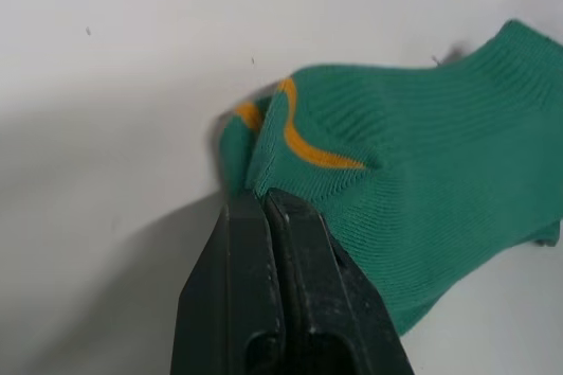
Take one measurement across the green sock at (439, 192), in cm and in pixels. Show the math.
True span ≈ 7.6 cm
Edges: (364, 66), (481, 262)
Apparent span = √((481 - 364)² + (262 - 66)²) = 228 px
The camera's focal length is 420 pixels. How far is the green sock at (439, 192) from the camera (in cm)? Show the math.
Distance = focal length × true span / apparent span = 420 × 7.6 / 228 = 14.0 cm
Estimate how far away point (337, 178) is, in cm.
11.4
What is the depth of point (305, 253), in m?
0.067
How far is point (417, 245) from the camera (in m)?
0.122
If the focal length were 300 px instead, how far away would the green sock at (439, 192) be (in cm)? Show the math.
Distance = focal length × true span / apparent span = 300 × 7.6 / 228 = 10.0 cm
